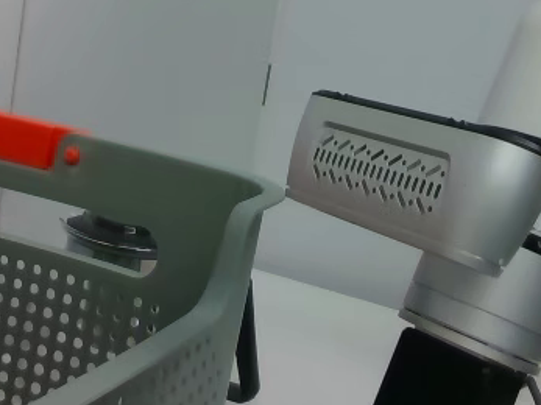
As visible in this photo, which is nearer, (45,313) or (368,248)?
(45,313)

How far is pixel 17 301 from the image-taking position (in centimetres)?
48.6

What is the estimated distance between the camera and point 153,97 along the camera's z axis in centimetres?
77.8

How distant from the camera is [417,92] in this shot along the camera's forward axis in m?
0.922

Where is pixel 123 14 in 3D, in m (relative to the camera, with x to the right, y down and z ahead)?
(-0.111, -0.143, 0.712)

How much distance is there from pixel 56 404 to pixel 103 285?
21.4 cm

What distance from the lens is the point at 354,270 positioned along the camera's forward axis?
96.1 centimetres

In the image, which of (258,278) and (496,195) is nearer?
(496,195)

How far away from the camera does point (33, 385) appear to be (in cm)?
48.6

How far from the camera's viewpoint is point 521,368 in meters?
0.383

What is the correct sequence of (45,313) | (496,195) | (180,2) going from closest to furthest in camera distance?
1. (496,195)
2. (45,313)
3. (180,2)

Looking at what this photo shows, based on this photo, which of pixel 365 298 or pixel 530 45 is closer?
pixel 530 45

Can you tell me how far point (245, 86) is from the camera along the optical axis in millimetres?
930

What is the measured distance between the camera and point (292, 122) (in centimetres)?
96.3

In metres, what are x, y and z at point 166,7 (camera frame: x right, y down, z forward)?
(-0.085, -0.160, 0.764)

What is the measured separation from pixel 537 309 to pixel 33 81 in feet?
1.254

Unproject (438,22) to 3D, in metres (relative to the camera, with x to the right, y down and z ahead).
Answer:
(0.160, -0.172, 0.909)

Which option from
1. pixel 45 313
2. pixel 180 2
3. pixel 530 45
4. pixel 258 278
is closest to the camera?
pixel 530 45

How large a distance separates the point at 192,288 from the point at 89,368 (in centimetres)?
7.4

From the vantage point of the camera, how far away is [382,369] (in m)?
0.748

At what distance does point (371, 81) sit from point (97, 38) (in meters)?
0.335

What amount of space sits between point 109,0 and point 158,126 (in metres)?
0.139

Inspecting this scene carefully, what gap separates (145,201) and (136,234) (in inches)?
5.03
